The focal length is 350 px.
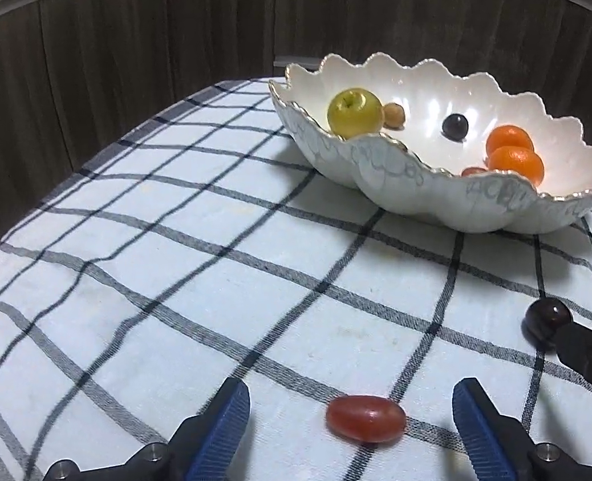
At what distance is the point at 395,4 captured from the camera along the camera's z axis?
26.53 inches

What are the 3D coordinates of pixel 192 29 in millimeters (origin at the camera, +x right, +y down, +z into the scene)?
(-337, -652, 907)

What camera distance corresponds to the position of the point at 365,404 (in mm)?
116

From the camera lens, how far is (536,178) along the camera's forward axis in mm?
219

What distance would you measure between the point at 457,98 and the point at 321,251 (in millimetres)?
270

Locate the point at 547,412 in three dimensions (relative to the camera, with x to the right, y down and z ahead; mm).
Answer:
(114, 76, 115)

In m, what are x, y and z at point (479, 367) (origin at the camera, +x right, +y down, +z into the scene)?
(0.085, 0.058, 0.139)

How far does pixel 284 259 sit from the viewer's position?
0.651 ft

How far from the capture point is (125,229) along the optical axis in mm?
223

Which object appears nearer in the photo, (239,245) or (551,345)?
(551,345)

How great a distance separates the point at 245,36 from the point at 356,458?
3.358ft

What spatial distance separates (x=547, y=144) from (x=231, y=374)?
1.105 ft

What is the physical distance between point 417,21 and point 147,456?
89.3 cm

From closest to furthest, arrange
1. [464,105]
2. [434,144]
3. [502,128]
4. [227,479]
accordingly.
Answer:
1. [227,479]
2. [502,128]
3. [434,144]
4. [464,105]

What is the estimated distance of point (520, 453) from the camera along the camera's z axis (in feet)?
0.193

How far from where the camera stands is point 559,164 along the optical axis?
0.249 metres

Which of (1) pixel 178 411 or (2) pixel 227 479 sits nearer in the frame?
(2) pixel 227 479

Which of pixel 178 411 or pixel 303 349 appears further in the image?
pixel 303 349

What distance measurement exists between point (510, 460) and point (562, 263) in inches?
7.62

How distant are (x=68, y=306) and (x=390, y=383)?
0.588 ft

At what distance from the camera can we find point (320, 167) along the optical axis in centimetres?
22.1

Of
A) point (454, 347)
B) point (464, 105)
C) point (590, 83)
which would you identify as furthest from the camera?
point (590, 83)

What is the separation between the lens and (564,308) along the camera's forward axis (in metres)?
0.137
